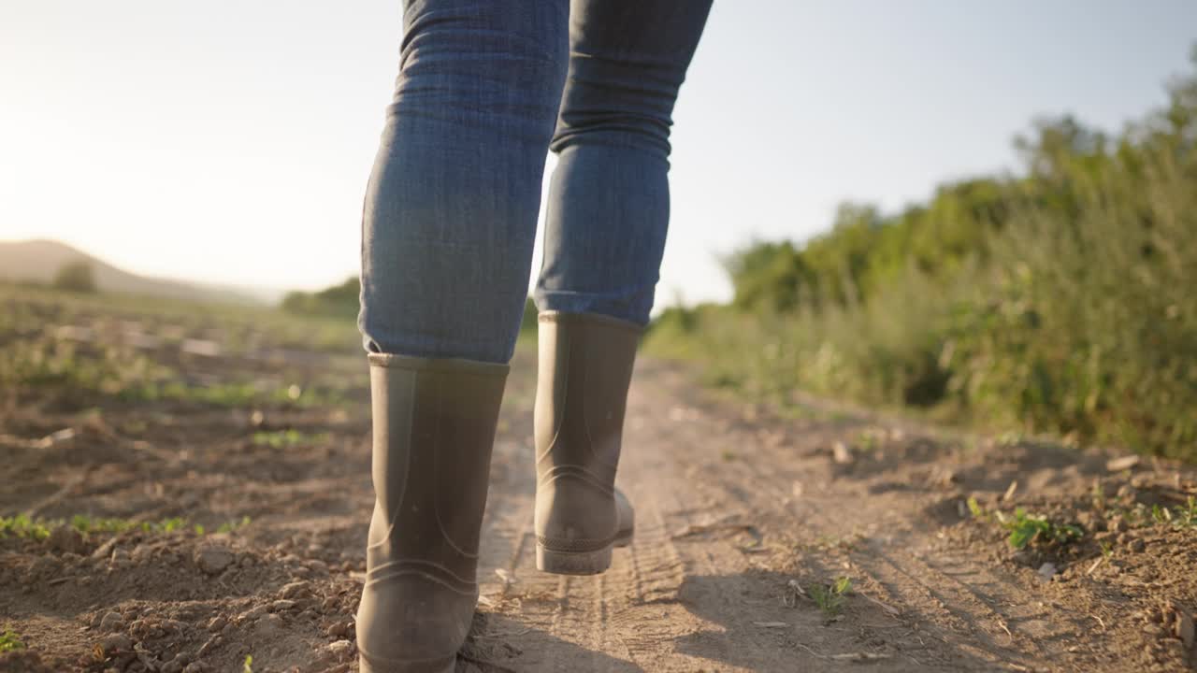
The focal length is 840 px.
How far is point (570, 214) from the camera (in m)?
0.920
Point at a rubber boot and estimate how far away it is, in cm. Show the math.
Location: (581, 441)
Edge pixels: (576, 573), (585, 314)
Size in the image = √((585 − 576)² + (573 − 314)²) = 259 px
True size ≈ 27.8 cm
Depth = focal length × true size ÷ size in the image = 840 × 27.8 ÷ 259 = 90.2 cm
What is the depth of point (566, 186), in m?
0.937
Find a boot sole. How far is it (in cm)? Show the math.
Location: (577, 559)
Edge pixels: (537, 565), (631, 542)
Size in the image = √((631 − 537)² + (565 − 542)²) = 97 px
True size ≈ 10.4 cm
Depth = focal length × true size ÷ size in the image = 840 × 10.4 ÷ 97 = 90.1 cm
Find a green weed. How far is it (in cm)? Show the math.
Location: (1037, 529)
Edge pixels: (999, 521), (1084, 536)
Size in the image = √((1084 − 999)² + (536 − 521)²) = 86 px
True size ≈ 10.3 cm
Depth = focal length × true size ÷ size in the image = 840 × 10.3 ÷ 86 = 100.6 cm
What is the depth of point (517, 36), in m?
0.725
